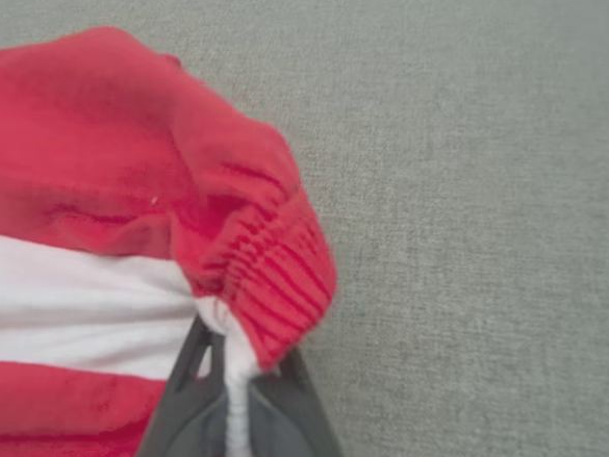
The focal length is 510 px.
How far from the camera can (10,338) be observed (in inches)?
4.31

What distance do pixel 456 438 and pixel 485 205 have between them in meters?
0.065

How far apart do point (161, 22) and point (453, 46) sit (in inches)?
5.42

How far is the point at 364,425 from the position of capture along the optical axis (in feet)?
0.377

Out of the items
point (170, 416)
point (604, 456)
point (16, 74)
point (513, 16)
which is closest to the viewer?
point (170, 416)

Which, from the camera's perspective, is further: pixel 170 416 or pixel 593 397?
pixel 593 397

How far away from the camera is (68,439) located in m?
0.109

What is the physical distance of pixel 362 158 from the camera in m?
0.166

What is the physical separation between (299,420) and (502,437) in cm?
6.2

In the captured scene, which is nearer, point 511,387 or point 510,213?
point 511,387

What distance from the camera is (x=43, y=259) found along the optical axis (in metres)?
0.118

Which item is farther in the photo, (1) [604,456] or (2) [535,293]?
(2) [535,293]

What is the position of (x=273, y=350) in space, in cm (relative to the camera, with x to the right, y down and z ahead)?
(-0.5, 1.9, 8.1)

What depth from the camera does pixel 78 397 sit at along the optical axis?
0.105 m

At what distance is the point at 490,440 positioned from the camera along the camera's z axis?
11.2cm

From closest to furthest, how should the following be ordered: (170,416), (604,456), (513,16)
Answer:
(170,416) → (604,456) → (513,16)

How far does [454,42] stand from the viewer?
20.8 cm

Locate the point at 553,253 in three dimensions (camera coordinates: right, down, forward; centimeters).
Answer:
(6.2, 0.6, 13.8)

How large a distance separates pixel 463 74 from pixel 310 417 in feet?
0.513

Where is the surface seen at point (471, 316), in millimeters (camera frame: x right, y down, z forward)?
(39, 21, 129)

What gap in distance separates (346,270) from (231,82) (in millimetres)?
102

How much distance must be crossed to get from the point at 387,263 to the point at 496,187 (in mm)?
41

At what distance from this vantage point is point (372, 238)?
146 millimetres
